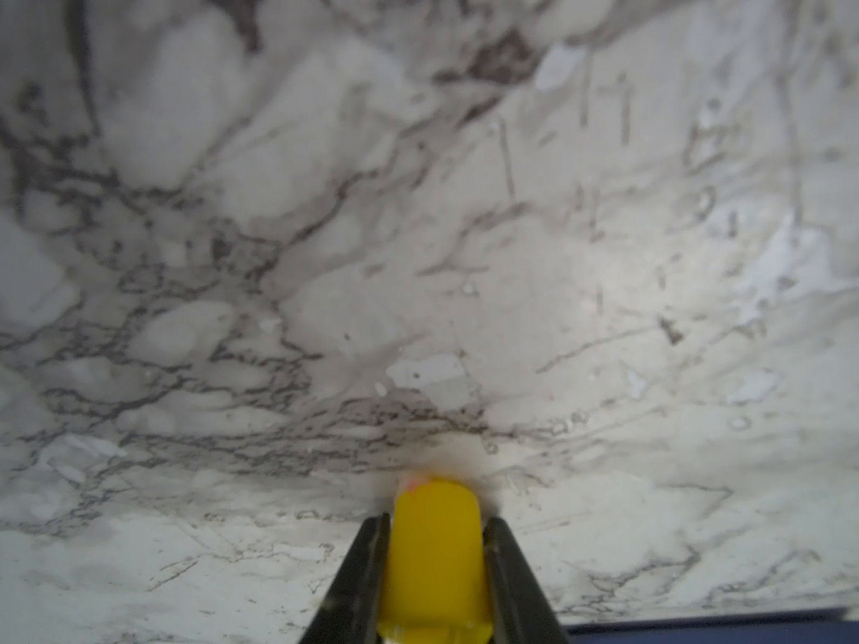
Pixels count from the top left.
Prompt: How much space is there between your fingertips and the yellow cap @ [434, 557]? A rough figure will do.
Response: 2cm.

